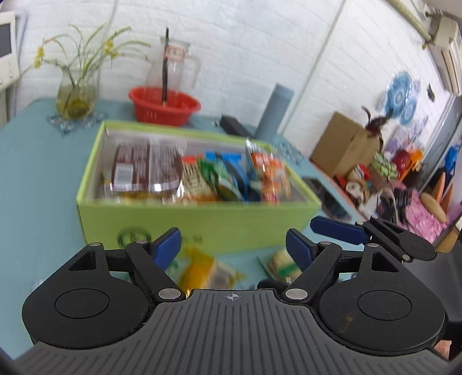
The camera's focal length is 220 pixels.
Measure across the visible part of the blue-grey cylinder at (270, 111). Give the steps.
True size: about 5.6 cm
Edge pixels: (264, 109), (282, 117)
Apparent size = sqrt((282 - 264)^2 + (117 - 109)^2) = 20 px
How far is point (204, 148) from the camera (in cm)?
33.7
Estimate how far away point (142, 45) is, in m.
0.45
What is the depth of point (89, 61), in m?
0.33
